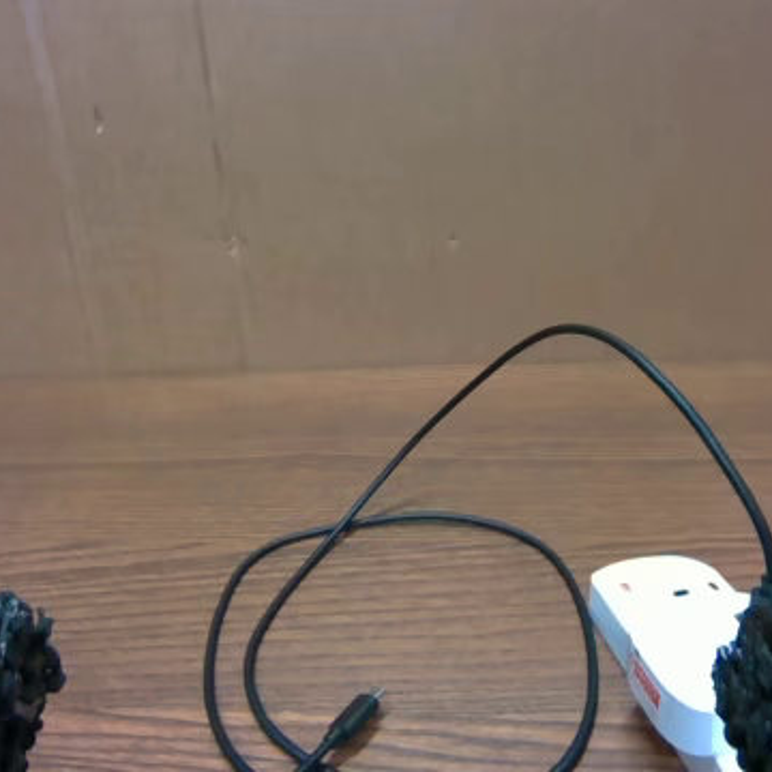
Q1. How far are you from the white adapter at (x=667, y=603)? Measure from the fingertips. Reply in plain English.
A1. Estimated at 252 mm.

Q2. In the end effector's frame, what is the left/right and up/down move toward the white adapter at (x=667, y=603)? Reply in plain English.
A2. It's 119 mm right and 145 mm down in the gripper's frame.

